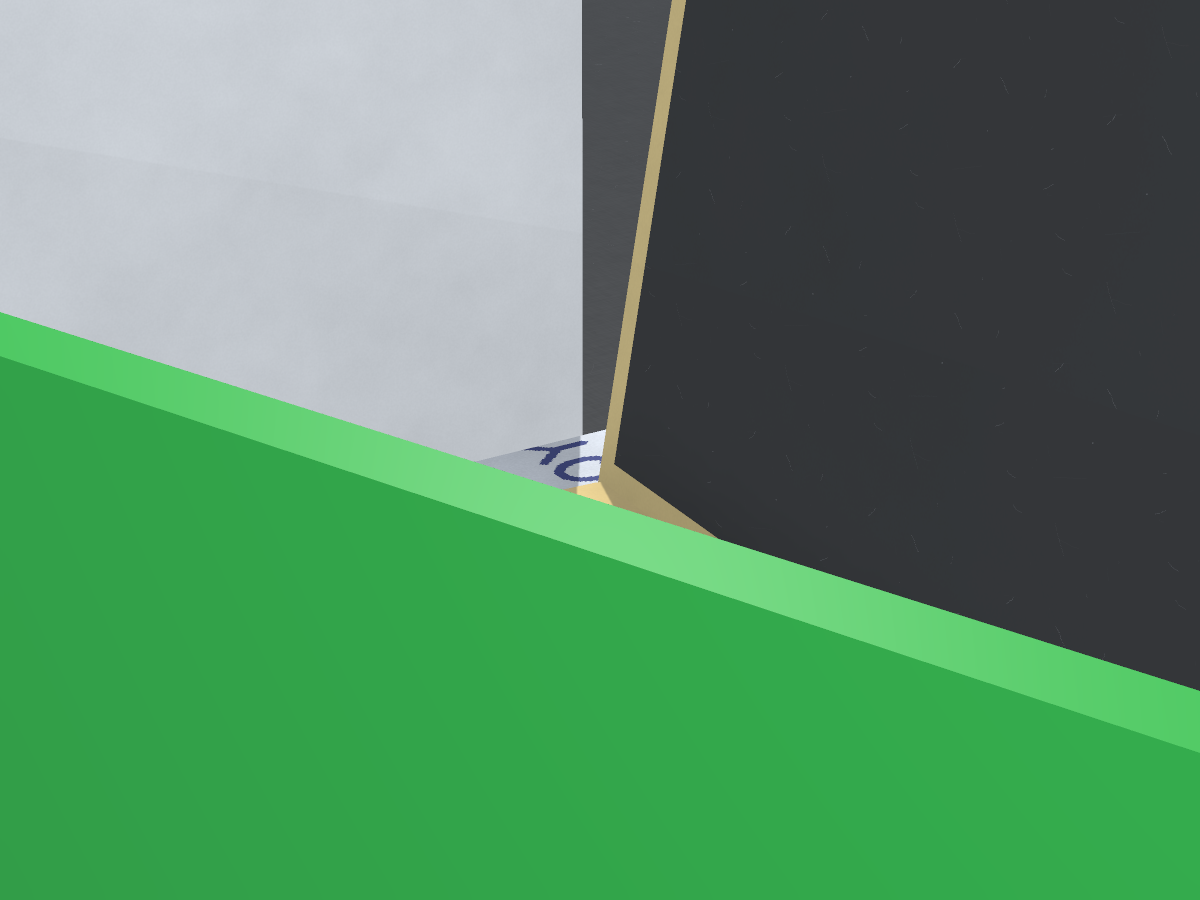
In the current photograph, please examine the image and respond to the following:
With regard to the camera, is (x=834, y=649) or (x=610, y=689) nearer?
(x=834, y=649)

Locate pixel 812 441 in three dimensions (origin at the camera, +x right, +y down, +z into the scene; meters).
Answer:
(0.062, -0.002, 0.739)

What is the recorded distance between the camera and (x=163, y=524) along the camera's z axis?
355 mm

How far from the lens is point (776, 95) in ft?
2.460

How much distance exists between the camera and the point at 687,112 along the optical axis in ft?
2.600

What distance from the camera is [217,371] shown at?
87.2 centimetres

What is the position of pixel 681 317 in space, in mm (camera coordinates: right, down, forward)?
(26, -41, 799)

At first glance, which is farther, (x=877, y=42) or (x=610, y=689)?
(x=877, y=42)

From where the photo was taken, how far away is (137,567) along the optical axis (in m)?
0.362

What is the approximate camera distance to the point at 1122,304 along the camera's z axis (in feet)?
2.043

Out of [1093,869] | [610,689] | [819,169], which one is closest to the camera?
[1093,869]

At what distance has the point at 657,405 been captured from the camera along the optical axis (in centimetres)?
81.4

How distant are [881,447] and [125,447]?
0.383 meters

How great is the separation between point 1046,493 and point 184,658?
0.336 metres

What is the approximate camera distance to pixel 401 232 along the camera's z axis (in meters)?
0.894

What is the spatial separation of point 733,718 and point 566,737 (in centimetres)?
2.7

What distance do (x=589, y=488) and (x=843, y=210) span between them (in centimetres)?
16.1

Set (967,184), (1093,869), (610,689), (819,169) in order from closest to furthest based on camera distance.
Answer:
1. (1093,869)
2. (610,689)
3. (967,184)
4. (819,169)

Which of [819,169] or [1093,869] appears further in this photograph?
[819,169]

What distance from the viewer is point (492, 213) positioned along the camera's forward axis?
0.912 m

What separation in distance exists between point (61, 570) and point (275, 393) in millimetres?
516

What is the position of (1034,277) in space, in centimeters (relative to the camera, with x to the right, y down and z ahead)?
(11.1, -4.4, 65.1)

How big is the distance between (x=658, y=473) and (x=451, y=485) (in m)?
0.492
